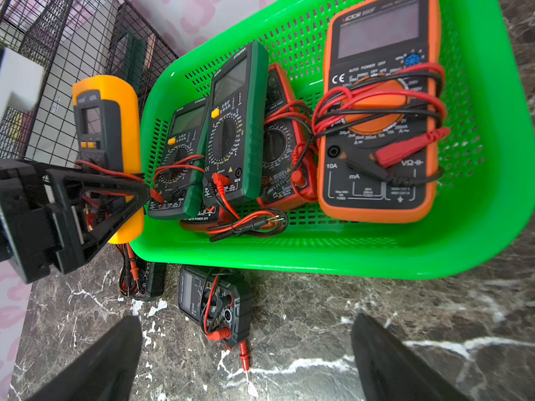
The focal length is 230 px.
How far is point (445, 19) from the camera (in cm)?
17.9
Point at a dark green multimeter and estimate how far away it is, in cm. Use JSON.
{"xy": [238, 92], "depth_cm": 25.1}
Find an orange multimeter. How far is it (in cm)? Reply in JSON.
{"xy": [383, 36], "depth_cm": 17.7}
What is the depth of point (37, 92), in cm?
15.4
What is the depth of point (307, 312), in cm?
25.5
